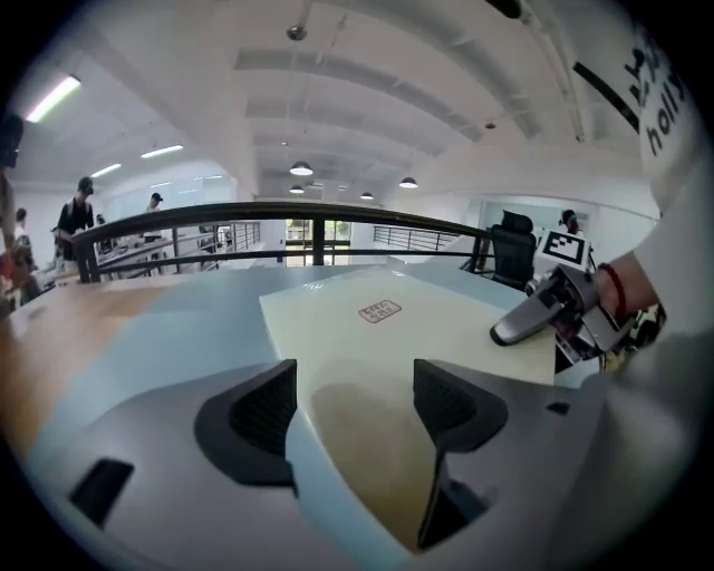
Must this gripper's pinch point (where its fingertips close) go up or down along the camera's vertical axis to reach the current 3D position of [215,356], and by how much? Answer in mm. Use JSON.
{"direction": "down", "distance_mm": 52}

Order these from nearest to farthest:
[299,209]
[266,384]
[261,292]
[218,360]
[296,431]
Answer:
[266,384]
[296,431]
[218,360]
[261,292]
[299,209]

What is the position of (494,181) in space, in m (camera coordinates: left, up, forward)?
(-3.721, 2.727, 3.376)

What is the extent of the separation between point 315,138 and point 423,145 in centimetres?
288.0

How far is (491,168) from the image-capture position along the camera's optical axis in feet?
10.660

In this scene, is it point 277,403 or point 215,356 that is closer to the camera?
point 277,403

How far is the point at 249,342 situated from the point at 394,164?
600.7cm

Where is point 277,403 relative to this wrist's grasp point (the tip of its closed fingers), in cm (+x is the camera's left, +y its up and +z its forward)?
(4.1, 0.3, -5.2)

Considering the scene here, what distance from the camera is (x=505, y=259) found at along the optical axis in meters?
1.063

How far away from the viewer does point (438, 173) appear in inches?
170.67

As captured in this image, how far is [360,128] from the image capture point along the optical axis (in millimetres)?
3196

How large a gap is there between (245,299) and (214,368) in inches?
9.00

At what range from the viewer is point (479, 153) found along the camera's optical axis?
3.227 m

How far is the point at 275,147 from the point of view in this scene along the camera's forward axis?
357.8cm

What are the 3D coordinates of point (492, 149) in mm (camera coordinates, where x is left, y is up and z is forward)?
(-3473, 3386, 2923)

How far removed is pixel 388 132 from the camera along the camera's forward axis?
129.63 inches

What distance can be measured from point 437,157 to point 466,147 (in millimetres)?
937

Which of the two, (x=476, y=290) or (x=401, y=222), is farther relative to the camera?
(x=401, y=222)

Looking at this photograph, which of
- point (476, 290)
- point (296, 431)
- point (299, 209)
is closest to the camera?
point (296, 431)

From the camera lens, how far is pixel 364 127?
3.160 meters

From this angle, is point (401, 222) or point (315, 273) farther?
point (401, 222)

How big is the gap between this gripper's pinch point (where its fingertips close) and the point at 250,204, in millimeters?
793

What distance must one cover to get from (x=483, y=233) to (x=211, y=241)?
4390 mm

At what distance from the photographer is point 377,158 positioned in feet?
14.449

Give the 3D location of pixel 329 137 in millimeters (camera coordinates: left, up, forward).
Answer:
(668, 3660, 3471)

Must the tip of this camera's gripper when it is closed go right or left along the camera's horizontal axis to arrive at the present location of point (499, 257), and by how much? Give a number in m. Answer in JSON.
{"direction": "right", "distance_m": 1.106}

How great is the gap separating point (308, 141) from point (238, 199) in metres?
2.572
